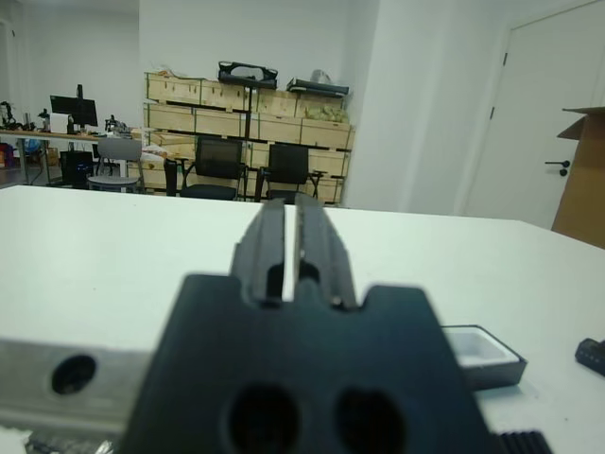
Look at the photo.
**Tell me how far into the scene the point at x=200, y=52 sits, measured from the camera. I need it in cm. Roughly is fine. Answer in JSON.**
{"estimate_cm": 315}

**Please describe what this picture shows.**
The picture shows a dark gripper in front of a broad, pale table with a few small items on it, in a room with chairs, stacked wooden crates, a desk with a monitor and a closed door.

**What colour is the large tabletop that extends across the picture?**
White

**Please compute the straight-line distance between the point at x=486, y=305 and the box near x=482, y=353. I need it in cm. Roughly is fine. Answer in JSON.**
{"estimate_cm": 12}

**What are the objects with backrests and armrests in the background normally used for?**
Sitting on

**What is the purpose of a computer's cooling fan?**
It moves air to carry heat away from the computer's components.

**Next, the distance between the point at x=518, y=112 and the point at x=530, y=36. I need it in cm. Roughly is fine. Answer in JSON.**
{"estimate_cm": 59}

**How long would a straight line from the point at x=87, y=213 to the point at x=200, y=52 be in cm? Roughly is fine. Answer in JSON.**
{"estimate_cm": 337}

